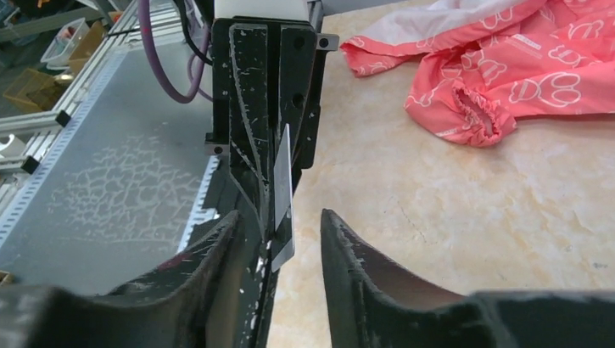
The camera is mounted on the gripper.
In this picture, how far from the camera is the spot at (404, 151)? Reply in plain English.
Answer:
The range from the camera to the spot at (404, 151) is 476 millimetres.
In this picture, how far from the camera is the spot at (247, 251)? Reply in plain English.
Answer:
The range from the camera to the spot at (247, 251) is 450 millimetres.
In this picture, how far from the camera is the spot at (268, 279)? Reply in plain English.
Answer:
The range from the camera to the spot at (268, 279) is 422 millimetres.
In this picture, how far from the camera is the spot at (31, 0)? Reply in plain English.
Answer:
The range from the camera to the spot at (31, 0) is 2928 millimetres.
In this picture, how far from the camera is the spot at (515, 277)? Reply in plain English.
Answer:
The range from the camera to the spot at (515, 277) is 356 millimetres.
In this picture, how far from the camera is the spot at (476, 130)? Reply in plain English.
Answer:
The range from the camera to the spot at (476, 130) is 423 millimetres.
